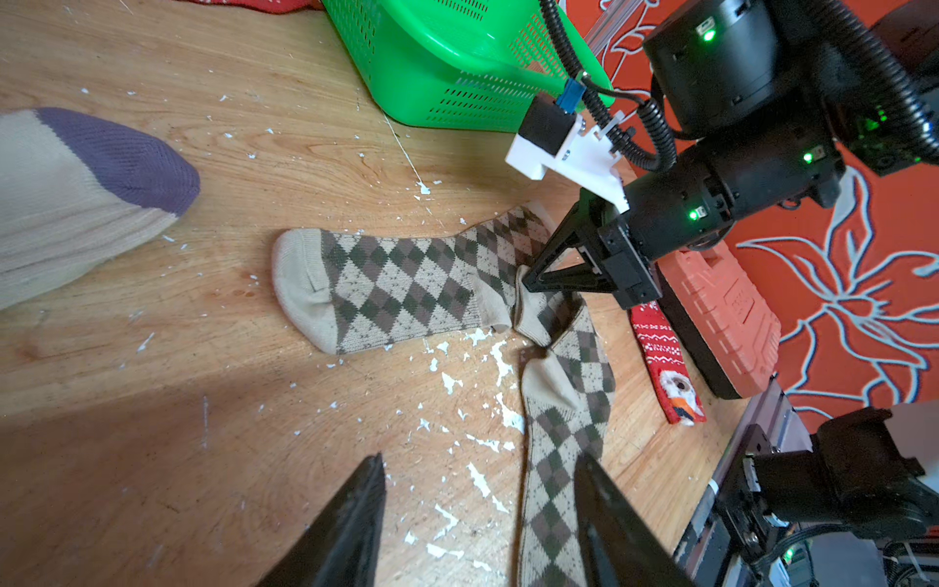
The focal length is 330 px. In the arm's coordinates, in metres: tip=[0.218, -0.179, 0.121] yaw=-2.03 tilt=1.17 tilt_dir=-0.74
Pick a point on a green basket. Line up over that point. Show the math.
Green basket: pixel (455, 62)
Where the gripper would land: (362, 497)
Error right in the image ≈ -0.012 m (as if seen from straight overhead; perspective puts the point's pixel right of the landing spot)
Error up in the image ≈ 0.245 m
Image right, in the arm's axes = (cos(yaw), sin(yaw)) = (cos(-2.03), sin(-2.03)) = (-0.443, -0.896)
Image up, in the arm's axes = (-sin(yaw), cos(yaw)) = (0.896, -0.443)
Move = error right · image right + error up · image up = -0.012 · (-0.443, -0.896) + 0.245 · (0.896, -0.443) = (0.225, -0.098) m
Target = tip + move = (0.218, -0.179) + (0.225, -0.098) = (0.443, -0.277) m
Distance to move = √(0.225² + (-0.098)²) = 0.245 m
Lined up before the move (within 0.02 m)? 0.245 ≥ 0.02, so no
